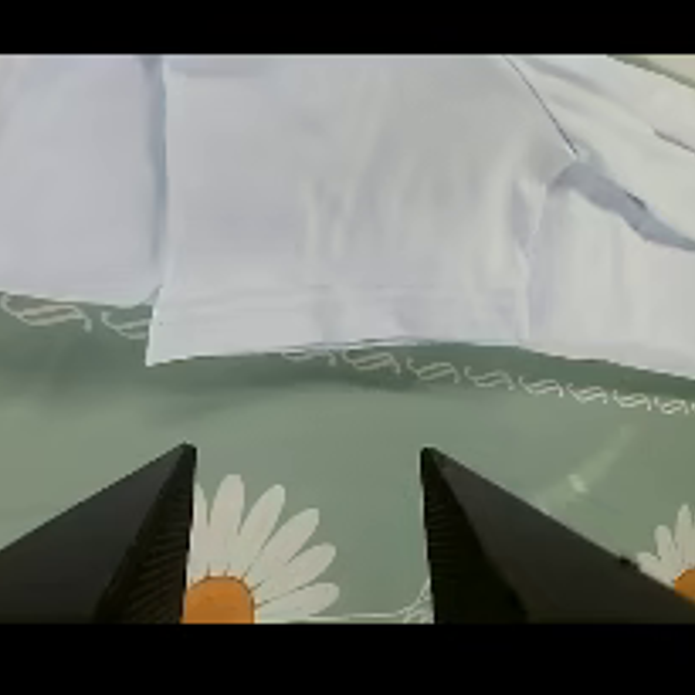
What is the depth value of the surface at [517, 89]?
37.9 cm.
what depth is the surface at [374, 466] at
35.9 cm.
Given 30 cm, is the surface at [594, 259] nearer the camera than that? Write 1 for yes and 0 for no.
0
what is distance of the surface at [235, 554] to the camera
32.6 cm.
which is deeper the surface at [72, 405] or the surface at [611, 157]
The surface at [611, 157].
